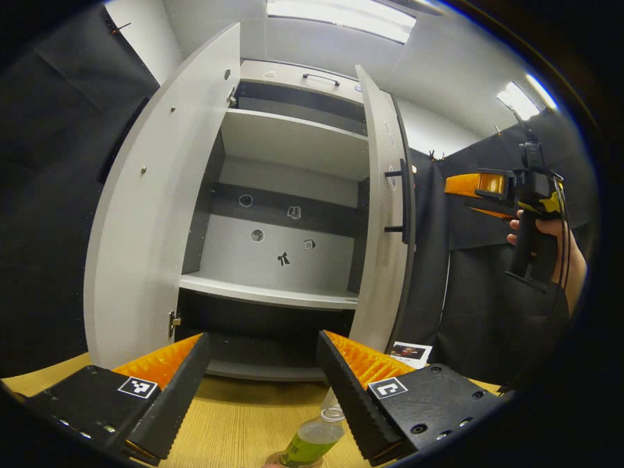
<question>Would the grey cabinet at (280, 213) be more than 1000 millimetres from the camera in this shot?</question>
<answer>No.</answer>
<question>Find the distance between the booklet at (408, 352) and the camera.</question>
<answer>Somewhere near 761 millimetres.</answer>
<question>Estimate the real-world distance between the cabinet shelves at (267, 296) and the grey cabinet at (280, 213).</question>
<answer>That's roughly 365 millimetres.</answer>
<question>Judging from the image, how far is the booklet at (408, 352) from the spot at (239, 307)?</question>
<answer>Around 744 millimetres, point to point.</answer>
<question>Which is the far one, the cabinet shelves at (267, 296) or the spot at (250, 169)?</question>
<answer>My answer is the spot at (250, 169).</answer>
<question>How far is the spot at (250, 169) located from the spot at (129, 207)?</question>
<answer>Just about 569 millimetres.</answer>
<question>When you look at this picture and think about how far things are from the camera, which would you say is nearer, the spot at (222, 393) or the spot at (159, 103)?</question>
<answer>The spot at (159, 103), by the look of it.</answer>
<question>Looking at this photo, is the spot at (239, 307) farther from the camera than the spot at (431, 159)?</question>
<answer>No.</answer>
